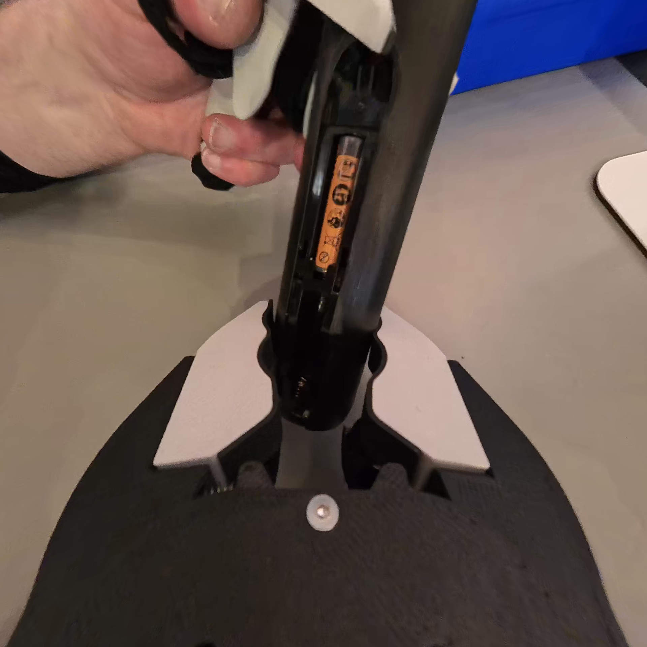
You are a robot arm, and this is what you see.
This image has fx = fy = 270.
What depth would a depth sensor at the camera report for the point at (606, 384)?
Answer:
15.6 centimeters.
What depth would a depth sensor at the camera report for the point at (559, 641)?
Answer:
3.7 centimeters.
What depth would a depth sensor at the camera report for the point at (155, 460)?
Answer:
6.1 centimeters.
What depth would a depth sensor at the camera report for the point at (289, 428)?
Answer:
15.8 centimeters.
